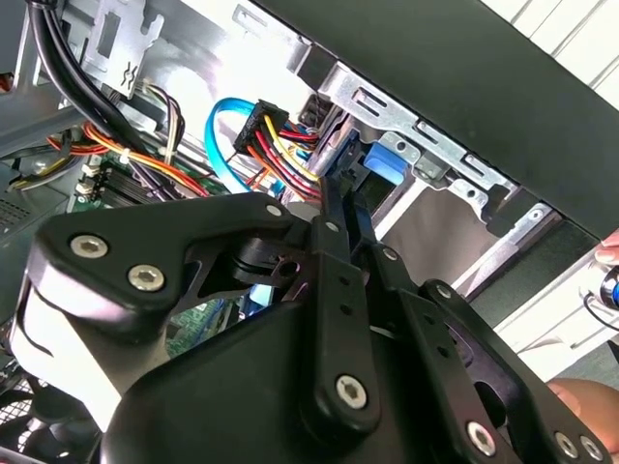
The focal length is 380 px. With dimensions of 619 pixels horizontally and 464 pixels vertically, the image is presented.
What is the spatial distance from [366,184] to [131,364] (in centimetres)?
12.0

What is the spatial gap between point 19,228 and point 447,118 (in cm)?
32.6

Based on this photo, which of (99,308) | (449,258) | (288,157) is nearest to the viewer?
(99,308)

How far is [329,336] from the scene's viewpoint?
74 millimetres

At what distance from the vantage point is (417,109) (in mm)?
127

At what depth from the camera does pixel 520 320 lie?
1.266 feet

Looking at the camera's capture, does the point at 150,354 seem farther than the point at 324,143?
No

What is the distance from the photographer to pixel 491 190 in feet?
0.498

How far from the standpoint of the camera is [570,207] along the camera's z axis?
0.139 metres

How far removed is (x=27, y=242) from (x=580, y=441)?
38.3 cm

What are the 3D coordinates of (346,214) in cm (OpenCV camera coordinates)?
(1.5, -0.6, 15.0)

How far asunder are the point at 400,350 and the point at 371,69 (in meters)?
0.087

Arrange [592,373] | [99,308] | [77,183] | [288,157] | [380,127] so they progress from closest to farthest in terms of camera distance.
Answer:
[99,308] → [380,127] → [288,157] → [77,183] → [592,373]

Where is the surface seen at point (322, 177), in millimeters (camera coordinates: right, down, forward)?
(6, -23, 166)

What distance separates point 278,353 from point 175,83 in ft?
0.925

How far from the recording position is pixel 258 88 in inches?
11.56

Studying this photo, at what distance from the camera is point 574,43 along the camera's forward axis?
0.865 feet

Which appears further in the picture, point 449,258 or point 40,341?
point 449,258

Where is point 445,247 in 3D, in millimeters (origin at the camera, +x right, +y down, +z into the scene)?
(82, 11, 231)

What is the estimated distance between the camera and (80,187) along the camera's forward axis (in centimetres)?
31.2

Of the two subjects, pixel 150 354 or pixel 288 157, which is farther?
pixel 288 157

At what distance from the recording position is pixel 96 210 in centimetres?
7.9

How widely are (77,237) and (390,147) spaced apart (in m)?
0.113
